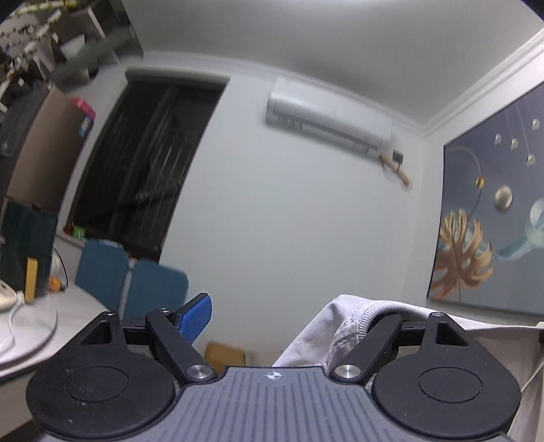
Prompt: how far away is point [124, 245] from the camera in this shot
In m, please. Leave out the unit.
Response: 1.47

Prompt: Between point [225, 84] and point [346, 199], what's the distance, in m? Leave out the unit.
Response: 1.18

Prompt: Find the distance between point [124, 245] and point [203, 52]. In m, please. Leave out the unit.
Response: 1.50

